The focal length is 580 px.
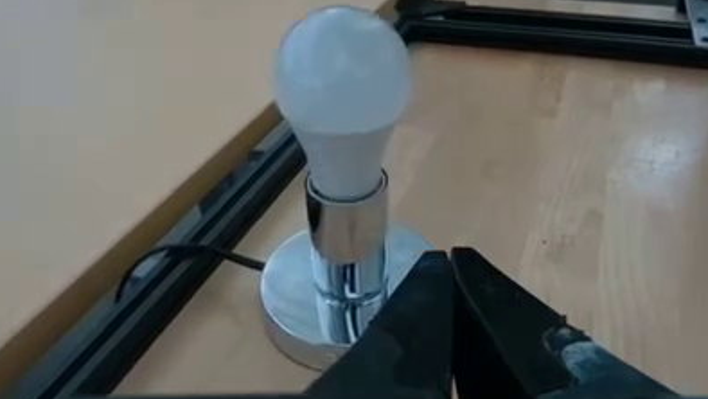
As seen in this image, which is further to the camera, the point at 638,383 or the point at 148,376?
the point at 148,376

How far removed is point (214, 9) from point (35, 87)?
24.6 centimetres

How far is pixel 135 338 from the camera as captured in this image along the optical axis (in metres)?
0.304

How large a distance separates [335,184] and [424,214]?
13.8 cm

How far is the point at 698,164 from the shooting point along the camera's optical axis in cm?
40.2

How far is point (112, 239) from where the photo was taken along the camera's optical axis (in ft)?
1.233

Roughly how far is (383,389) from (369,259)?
0.735 ft

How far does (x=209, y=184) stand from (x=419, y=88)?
0.696 ft

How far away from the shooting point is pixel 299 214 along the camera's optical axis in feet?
1.287

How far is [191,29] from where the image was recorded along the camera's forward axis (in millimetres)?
689

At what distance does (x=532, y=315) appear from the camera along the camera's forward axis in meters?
0.076

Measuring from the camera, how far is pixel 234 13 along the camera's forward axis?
73.0 cm

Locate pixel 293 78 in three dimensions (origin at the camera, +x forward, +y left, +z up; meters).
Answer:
(0.228, 0.023, 0.047)

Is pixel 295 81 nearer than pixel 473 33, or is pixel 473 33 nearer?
pixel 295 81

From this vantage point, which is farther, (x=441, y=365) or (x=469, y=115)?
(x=469, y=115)

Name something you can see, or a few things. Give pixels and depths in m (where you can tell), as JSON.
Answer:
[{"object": "silver socket", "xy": [335, 265], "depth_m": 0.283}, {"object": "black cord", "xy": [239, 261]}]

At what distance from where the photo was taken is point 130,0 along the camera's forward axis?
2.628ft

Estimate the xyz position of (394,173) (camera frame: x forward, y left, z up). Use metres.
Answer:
(0.424, -0.030, 0.019)
